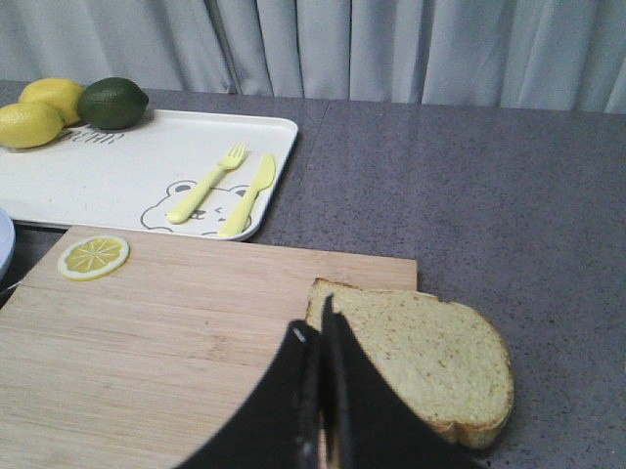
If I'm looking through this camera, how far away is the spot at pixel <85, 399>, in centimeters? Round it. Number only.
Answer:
32
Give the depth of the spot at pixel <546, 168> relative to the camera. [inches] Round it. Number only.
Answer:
23
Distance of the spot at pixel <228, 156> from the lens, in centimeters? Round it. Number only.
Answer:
59
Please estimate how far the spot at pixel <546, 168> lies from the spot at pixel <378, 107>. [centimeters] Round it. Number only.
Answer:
25
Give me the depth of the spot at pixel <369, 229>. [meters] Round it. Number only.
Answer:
0.48
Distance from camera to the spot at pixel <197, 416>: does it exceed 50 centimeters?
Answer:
No
